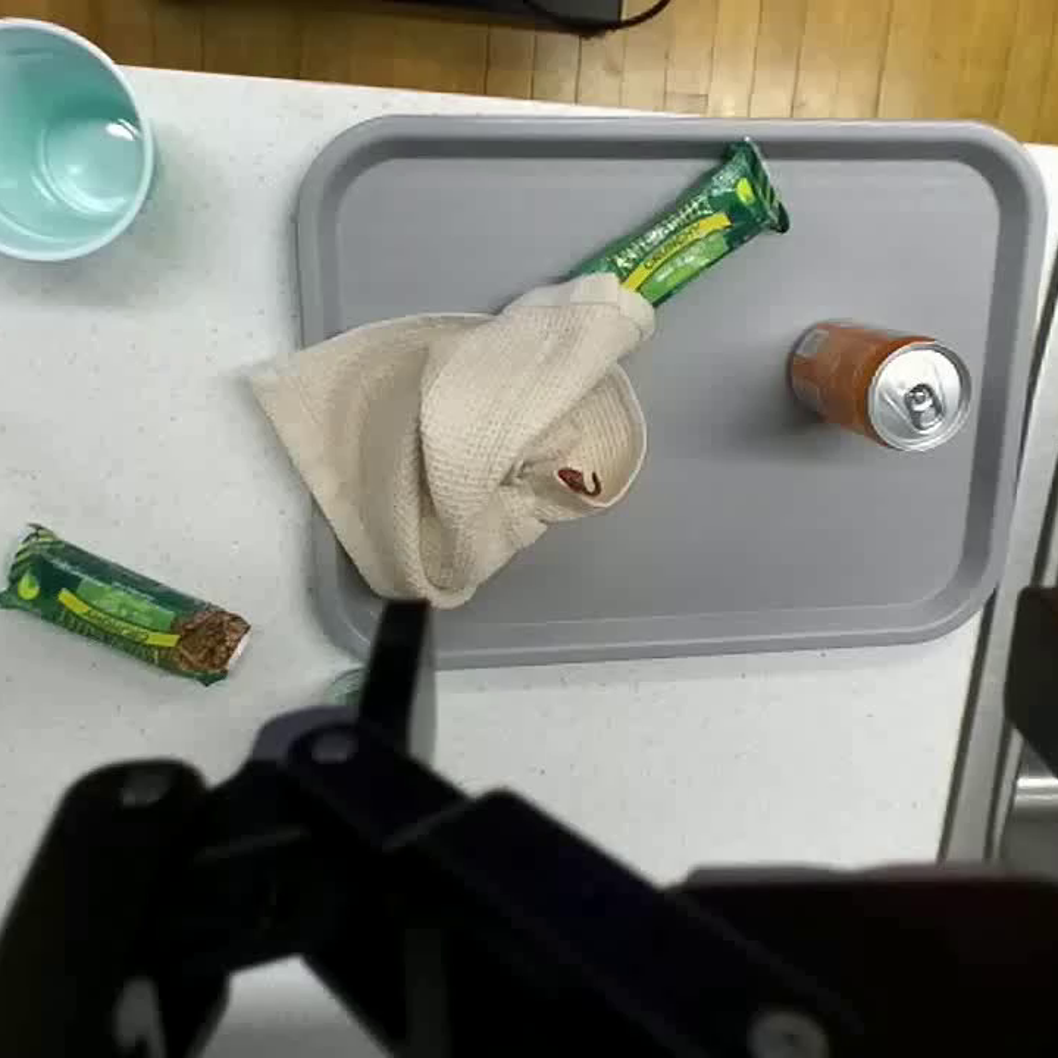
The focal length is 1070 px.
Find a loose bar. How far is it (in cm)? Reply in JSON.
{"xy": [109, 601], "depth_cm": 58.2}
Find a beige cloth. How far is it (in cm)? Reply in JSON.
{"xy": [481, 425], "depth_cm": 52.1}
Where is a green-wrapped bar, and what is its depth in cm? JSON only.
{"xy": [688, 241], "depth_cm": 56.8}
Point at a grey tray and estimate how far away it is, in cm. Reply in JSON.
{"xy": [804, 572], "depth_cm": 65.5}
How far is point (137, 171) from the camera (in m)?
0.549
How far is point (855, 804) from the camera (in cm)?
70.8
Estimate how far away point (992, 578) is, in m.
0.658
